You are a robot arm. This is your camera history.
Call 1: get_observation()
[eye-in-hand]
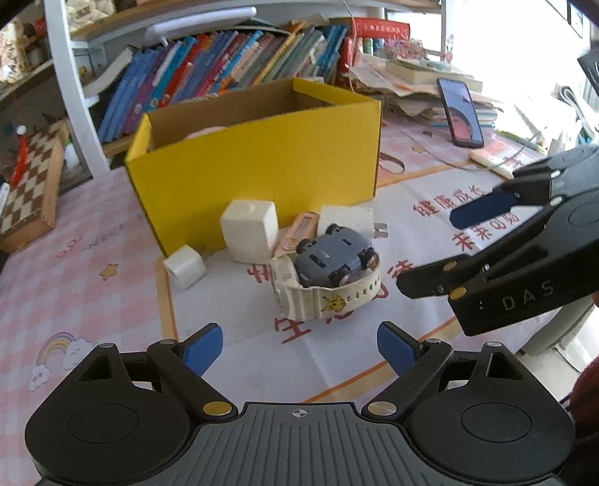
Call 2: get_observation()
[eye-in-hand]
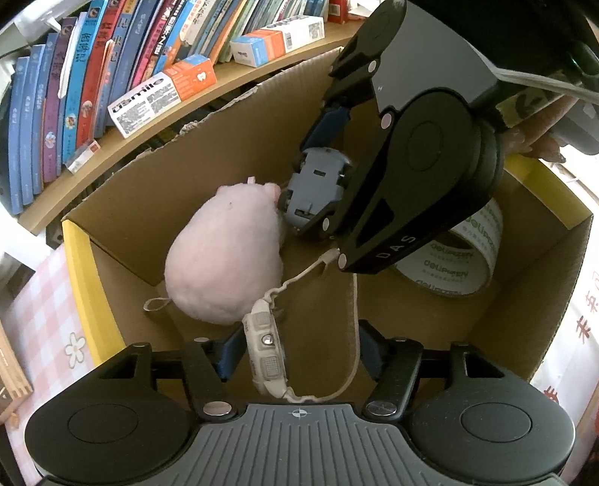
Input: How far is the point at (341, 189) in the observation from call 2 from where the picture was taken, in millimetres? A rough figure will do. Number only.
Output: 183
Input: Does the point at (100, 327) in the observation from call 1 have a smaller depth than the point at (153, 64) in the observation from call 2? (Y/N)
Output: Y
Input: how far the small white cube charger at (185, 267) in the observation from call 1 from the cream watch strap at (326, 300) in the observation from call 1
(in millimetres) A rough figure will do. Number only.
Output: 127
